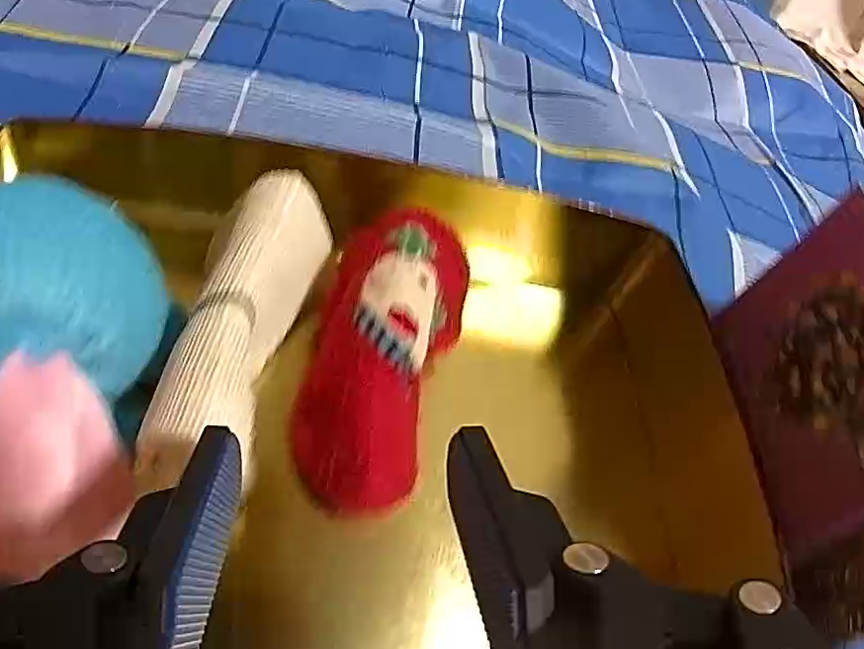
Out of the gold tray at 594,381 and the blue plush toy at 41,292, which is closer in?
The blue plush toy is closer to the camera.

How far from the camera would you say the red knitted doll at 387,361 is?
About 17.4 cm.

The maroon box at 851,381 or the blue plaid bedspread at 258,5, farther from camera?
Looks like the blue plaid bedspread.

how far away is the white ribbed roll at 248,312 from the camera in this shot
Roughly 16.7 cm from the viewpoint.

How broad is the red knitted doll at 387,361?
I'd estimate 3.6 cm.

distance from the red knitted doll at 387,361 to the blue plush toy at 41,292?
Estimated: 9.8 cm.

